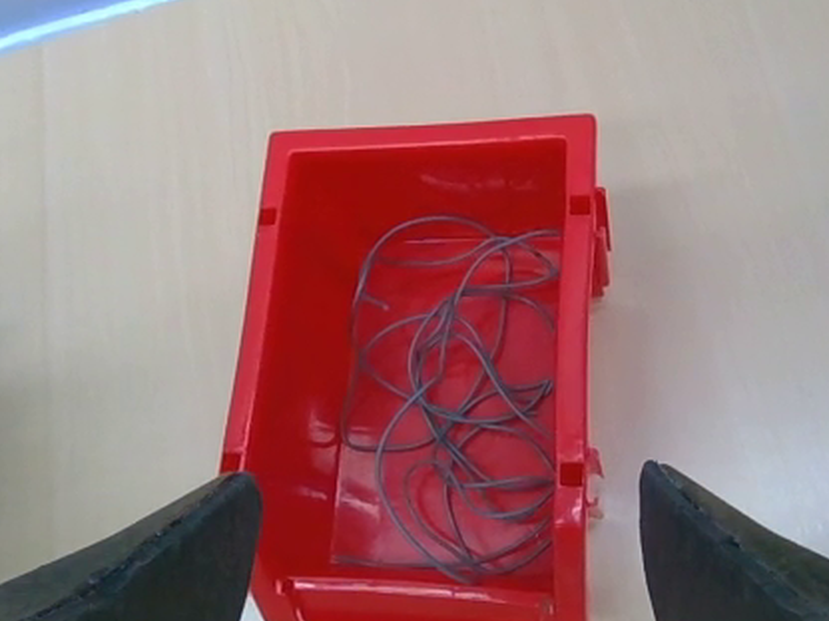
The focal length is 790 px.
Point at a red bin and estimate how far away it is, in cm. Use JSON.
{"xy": [431, 610], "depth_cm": 26.8}
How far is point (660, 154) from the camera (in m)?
0.339
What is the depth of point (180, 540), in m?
0.110
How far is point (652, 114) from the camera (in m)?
0.344
